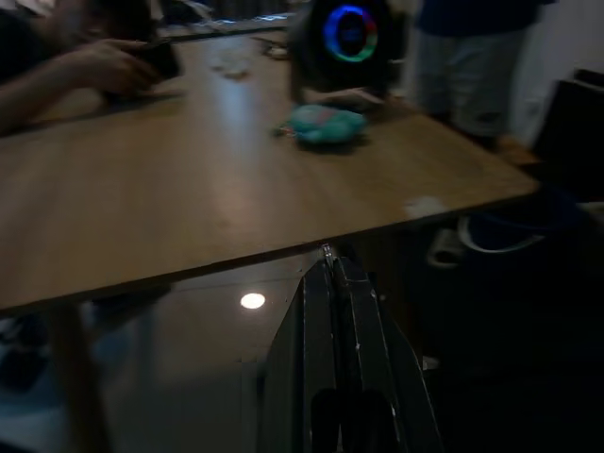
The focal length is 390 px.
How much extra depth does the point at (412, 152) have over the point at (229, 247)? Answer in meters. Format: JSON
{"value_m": 0.121}
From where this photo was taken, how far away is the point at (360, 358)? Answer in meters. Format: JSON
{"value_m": 0.070}
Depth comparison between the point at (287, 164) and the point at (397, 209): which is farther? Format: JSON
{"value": "point at (287, 164)"}
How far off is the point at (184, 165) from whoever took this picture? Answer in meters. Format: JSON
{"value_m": 0.454}
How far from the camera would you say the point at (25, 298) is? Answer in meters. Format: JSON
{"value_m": 0.286}
